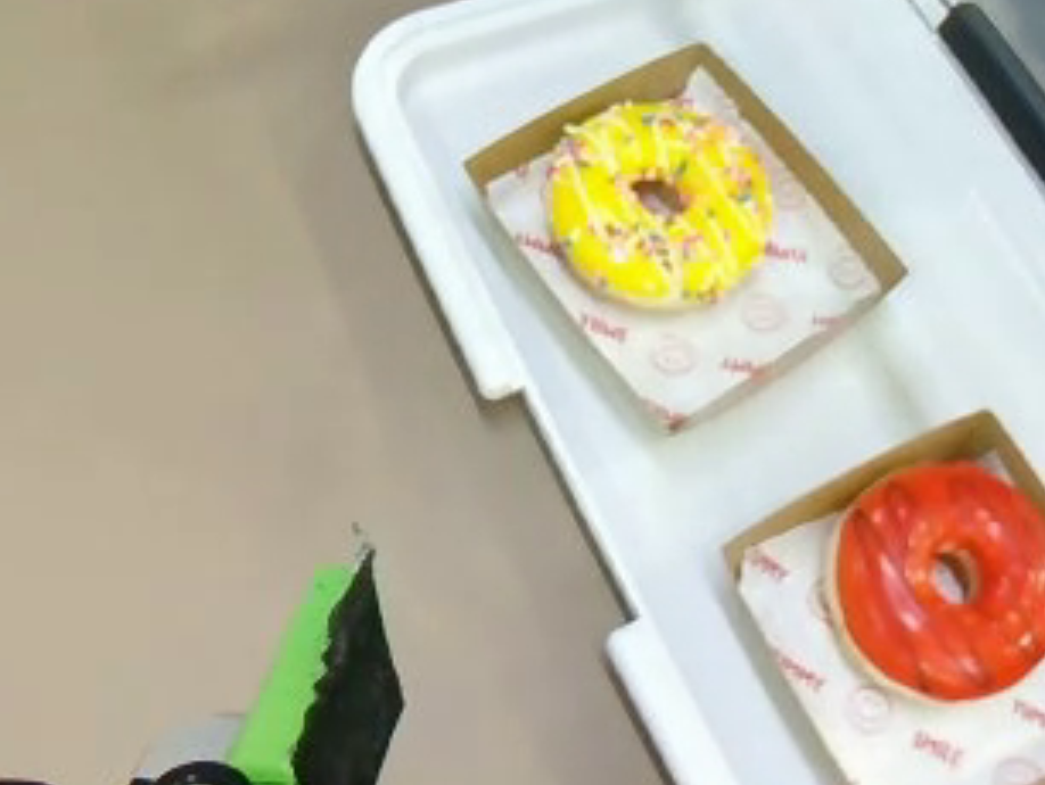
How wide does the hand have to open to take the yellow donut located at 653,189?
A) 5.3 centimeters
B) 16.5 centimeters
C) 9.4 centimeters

C

